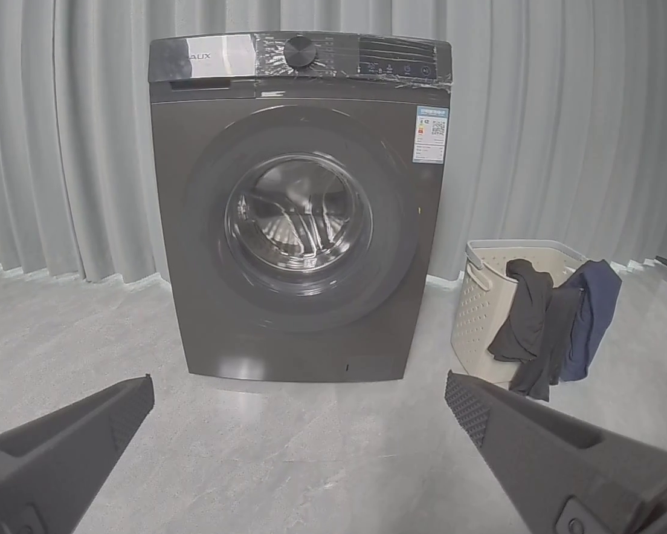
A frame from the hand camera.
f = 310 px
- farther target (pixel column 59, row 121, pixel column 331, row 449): pixel column 59, row 121
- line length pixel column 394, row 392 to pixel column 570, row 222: 1179 millimeters
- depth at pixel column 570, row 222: 1311 millimeters
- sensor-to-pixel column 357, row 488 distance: 599 millimeters
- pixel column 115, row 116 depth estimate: 901 millimeters
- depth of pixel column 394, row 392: 850 millimeters
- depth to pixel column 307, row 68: 484 millimeters
